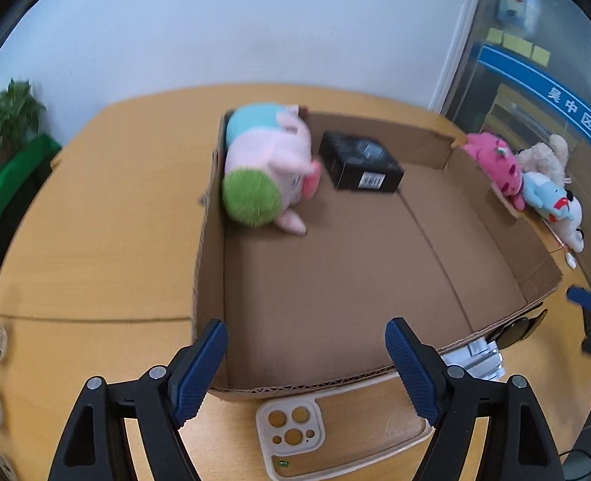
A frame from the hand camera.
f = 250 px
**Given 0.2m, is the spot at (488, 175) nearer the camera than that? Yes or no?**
No.

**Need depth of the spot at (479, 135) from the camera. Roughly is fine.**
That's 0.55m.

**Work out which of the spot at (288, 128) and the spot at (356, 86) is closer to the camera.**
That's the spot at (288, 128).

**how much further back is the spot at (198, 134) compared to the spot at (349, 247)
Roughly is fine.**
By about 0.15m.

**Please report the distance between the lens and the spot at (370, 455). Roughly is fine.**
Approximately 0.14m.

